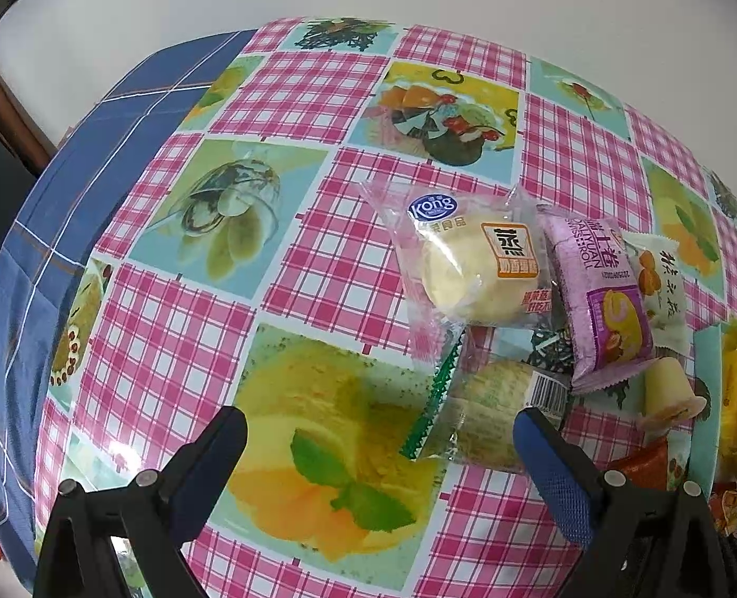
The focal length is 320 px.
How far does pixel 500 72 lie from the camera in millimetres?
230

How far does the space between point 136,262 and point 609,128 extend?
41.8 cm

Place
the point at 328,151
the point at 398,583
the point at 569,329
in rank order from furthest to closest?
the point at 328,151 → the point at 569,329 → the point at 398,583

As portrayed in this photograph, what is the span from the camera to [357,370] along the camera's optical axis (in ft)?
0.52

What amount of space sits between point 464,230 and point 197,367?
0.501 ft

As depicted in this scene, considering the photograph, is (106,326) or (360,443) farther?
(106,326)

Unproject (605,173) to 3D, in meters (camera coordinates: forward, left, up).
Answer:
(0.195, -0.188, 0.105)

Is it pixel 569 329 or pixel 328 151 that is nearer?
pixel 569 329

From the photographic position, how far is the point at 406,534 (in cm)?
12.7

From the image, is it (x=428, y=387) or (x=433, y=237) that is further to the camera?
(x=428, y=387)

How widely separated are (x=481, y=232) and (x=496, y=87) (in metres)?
0.20

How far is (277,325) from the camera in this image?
167 millimetres

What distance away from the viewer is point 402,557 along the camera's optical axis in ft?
0.40

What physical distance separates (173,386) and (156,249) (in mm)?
97

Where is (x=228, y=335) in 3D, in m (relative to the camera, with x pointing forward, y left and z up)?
(0.166, 0.077, -0.019)

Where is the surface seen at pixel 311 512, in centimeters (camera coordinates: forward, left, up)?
(13.3, 2.9, -10.5)

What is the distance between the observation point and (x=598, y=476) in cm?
6.0

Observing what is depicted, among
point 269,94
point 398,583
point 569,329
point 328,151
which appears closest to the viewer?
point 398,583

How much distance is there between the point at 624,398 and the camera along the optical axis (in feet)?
0.47

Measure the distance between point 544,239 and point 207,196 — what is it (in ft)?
0.70

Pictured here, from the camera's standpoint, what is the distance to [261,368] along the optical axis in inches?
6.26

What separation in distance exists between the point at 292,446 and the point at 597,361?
157 mm

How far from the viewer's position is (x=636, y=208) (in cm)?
18.5
